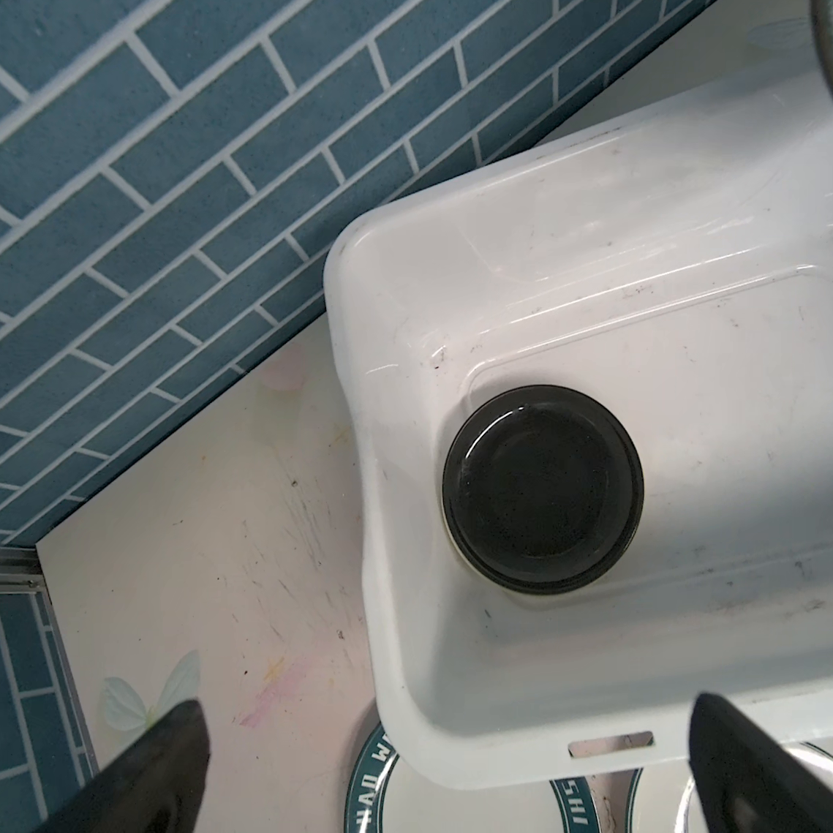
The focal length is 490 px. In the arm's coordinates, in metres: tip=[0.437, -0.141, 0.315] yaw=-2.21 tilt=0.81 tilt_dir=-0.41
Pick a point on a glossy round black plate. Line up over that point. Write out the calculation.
Glossy round black plate: pixel (545, 483)
Going straight down, the gripper lands at: (530, 634)
Gap right in the picture: about 0.018 m
Gap up in the picture: about 0.103 m
Picture right, in the arm's axes = (cos(yaw), sin(yaw)) = (cos(-2.21), sin(-2.21)) = (-0.597, -0.803)
Picture up, in the arm's axes = (-sin(yaw), cos(yaw)) = (0.803, -0.597)
Move = gap right * picture right + gap up * picture up = 0.018 * (-0.597, -0.803) + 0.103 * (0.803, -0.597) = (0.072, -0.076) m
Goal = tip + move = (0.437, -0.141) + (0.072, -0.076) = (0.509, -0.217) m
Length of the move = sqrt(0.072^2 + (-0.076)^2) = 0.105 m
Lined up before the move (within 0.02 m)? 0.105 >= 0.02, so no
